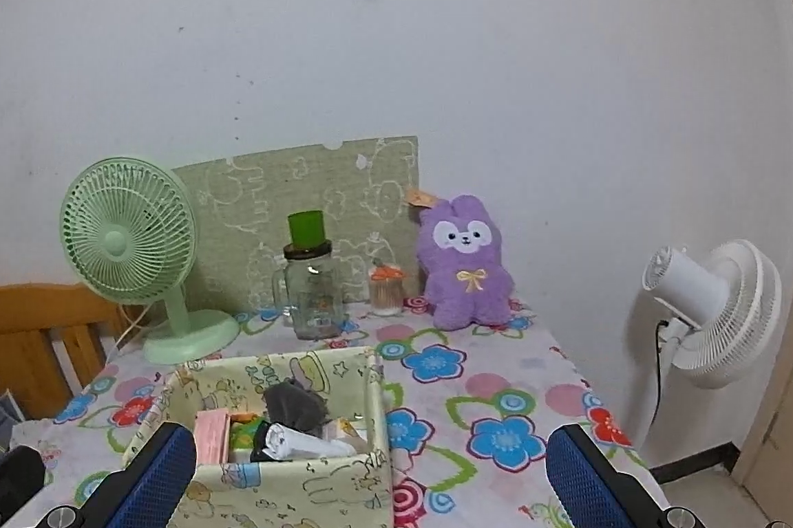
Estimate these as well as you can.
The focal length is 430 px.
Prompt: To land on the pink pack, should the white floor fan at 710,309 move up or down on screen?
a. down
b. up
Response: a. down

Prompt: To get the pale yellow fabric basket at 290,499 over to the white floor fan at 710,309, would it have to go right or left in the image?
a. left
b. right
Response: b. right

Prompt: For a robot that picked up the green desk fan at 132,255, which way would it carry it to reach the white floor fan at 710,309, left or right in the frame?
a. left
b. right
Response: b. right

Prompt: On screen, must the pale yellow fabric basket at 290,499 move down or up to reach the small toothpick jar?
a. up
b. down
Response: a. up

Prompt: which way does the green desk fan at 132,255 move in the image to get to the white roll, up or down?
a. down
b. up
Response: a. down

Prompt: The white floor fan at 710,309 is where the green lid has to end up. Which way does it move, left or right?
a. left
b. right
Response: b. right

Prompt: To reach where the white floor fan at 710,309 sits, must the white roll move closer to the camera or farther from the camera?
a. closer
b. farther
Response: b. farther

